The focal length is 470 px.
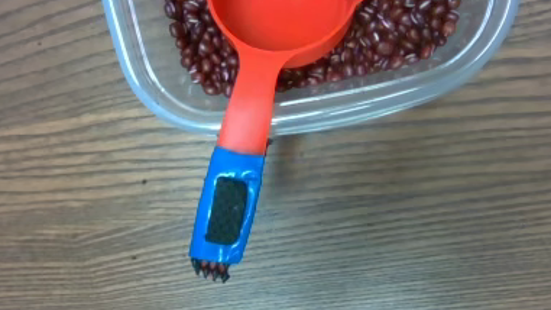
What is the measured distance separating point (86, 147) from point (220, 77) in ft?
0.362

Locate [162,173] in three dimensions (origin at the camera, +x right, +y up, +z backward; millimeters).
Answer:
(-68, -11, -285)

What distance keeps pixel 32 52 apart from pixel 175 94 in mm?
130

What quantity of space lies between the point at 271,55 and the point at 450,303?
0.184 m

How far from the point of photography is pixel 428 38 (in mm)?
216

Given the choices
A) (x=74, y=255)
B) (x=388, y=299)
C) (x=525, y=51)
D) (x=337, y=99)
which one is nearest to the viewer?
(x=337, y=99)

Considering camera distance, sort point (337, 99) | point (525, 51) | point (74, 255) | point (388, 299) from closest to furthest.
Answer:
point (337, 99) → point (525, 51) → point (388, 299) → point (74, 255)

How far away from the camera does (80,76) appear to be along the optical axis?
28.2 centimetres

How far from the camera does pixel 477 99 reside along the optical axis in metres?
0.253

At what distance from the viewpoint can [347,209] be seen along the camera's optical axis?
27.3 centimetres

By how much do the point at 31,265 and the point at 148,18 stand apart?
7.81 inches

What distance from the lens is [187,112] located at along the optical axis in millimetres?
202

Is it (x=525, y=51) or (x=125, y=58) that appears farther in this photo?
(x=525, y=51)

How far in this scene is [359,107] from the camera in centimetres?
19.3

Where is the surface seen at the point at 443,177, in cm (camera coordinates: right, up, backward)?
(9.3, -1.3, -26.2)

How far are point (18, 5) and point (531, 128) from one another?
297 millimetres

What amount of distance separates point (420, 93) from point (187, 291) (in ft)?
0.634

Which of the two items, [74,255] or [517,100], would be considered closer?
[517,100]

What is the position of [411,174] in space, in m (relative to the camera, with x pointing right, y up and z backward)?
(0.076, -0.011, -0.264)

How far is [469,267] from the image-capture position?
268mm

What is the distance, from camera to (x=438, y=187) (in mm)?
263

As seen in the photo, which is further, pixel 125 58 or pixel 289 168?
pixel 289 168

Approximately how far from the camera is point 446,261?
10.61 inches
